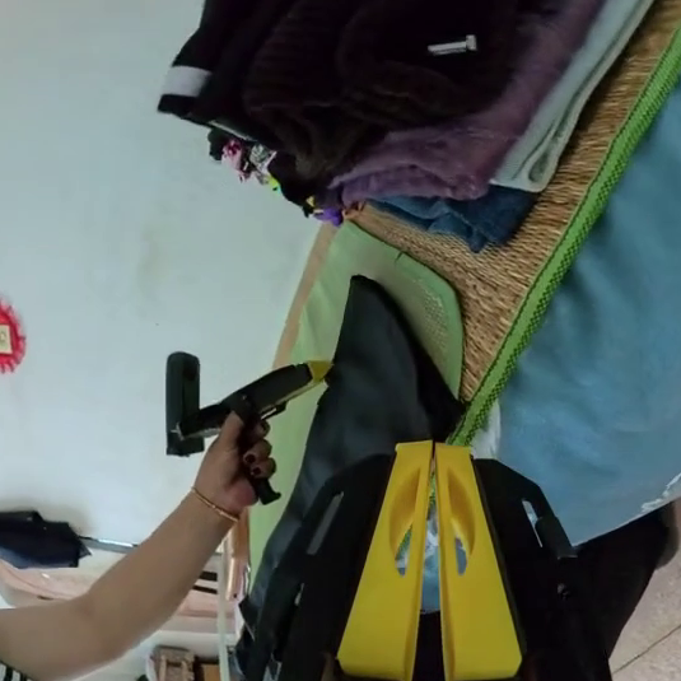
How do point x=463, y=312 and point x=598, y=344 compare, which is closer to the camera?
point x=598, y=344

